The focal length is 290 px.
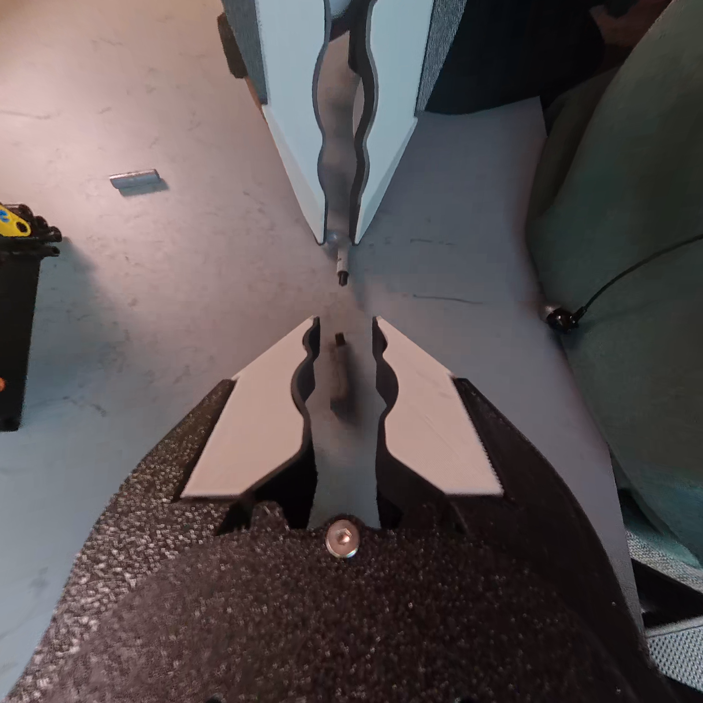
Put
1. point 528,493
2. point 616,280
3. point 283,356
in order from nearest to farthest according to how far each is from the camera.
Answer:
1. point 528,493
2. point 283,356
3. point 616,280

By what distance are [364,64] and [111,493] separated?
0.218 m

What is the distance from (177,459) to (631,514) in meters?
0.261

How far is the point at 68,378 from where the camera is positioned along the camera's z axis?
0.144m

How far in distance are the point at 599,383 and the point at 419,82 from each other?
16.6 cm

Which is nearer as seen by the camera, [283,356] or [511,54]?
[283,356]

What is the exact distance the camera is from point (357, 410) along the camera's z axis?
0.155m

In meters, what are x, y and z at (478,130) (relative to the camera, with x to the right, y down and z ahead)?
(0.089, -0.155, 0.207)

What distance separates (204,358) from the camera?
6.02 inches

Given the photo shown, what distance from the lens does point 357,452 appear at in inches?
5.91

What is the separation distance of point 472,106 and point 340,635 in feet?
0.921

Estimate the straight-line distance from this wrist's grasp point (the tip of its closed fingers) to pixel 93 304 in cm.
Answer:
13.4

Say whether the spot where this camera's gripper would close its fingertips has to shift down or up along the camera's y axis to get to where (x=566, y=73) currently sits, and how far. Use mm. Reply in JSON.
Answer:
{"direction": "up", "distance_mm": 188}

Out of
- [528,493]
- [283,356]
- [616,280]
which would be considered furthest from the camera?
[616,280]

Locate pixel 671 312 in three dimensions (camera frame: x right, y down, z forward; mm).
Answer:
(137, -16, 126)

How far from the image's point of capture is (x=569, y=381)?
0.170m

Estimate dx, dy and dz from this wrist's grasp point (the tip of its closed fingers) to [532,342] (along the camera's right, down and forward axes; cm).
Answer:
(10.7, 0.9, 2.1)

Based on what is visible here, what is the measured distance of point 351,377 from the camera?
15.9 centimetres

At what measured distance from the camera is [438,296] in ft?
0.573

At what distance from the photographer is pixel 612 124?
0.147 m

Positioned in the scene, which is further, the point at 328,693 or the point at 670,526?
the point at 670,526

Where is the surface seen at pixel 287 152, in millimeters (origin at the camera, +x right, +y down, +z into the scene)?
(-29, -90, 133)

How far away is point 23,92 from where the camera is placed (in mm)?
177

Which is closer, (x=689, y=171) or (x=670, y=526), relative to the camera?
(x=689, y=171)

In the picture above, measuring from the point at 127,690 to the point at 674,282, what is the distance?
201 millimetres

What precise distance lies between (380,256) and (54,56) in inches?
9.45

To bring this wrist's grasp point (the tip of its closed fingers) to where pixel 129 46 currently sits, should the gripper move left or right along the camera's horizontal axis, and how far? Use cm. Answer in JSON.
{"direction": "left", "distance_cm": 14.5}
